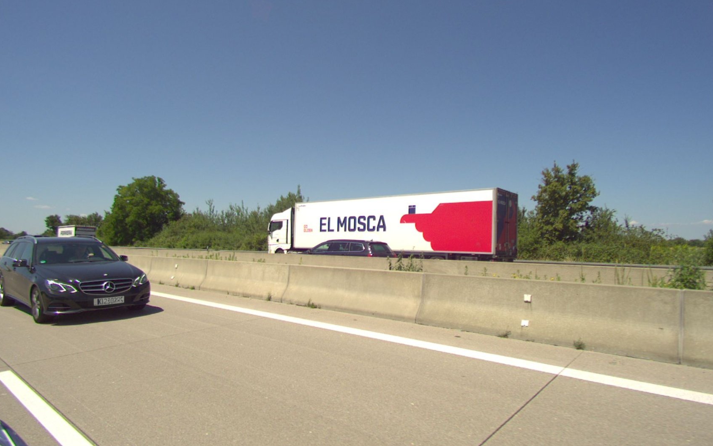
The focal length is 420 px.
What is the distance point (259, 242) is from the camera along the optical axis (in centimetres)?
4947

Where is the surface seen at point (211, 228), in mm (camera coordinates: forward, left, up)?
(61975, 21459, -719)

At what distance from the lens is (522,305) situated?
6.12 meters

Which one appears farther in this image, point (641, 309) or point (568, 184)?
point (568, 184)

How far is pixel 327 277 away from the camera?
28.5 ft

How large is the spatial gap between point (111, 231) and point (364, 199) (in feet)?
230

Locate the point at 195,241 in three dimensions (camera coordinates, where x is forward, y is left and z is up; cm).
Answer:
(5755, 2232, -245)

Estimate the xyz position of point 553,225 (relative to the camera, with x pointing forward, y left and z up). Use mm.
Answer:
(19212, -8833, -132)

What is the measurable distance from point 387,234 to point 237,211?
51.1 meters

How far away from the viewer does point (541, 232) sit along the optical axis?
17.7 meters

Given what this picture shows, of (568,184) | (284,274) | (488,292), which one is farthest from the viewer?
(568,184)

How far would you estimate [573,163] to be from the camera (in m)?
31.6

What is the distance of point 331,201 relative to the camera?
83.7ft

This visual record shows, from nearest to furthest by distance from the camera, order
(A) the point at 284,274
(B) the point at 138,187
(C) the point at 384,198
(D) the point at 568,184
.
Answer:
(A) the point at 284,274
(C) the point at 384,198
(D) the point at 568,184
(B) the point at 138,187

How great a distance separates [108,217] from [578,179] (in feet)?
253

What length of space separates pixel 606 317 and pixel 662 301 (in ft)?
2.10

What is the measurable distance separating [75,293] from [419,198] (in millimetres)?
15480

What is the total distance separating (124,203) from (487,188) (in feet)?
235

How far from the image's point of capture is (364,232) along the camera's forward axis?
23.7m

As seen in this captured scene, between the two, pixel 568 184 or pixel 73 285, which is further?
pixel 568 184

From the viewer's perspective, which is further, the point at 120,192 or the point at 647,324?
the point at 120,192

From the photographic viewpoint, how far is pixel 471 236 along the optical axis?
772 inches

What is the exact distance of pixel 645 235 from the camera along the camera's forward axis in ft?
99.0
